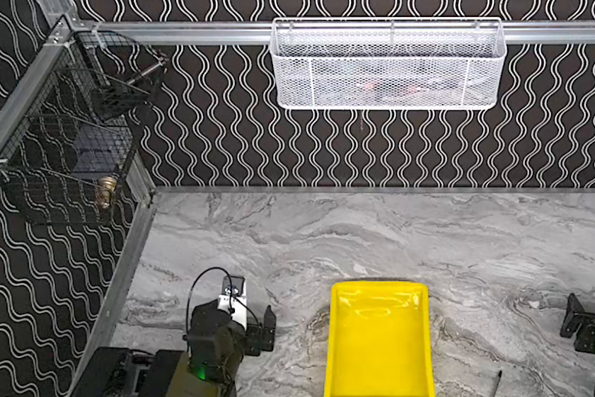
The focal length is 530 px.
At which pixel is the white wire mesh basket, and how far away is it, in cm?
(382, 53), 60.6 cm
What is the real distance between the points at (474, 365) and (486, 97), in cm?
47.9
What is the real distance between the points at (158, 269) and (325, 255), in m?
0.348
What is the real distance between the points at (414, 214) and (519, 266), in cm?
25.6
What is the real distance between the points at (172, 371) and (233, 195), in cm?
74.8
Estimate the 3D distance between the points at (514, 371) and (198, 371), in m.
0.545
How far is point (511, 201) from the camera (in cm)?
121.7
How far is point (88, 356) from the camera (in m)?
1.026
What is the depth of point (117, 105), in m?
0.936
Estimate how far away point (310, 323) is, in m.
1.010
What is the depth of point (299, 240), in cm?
114.4
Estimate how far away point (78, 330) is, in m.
1.003
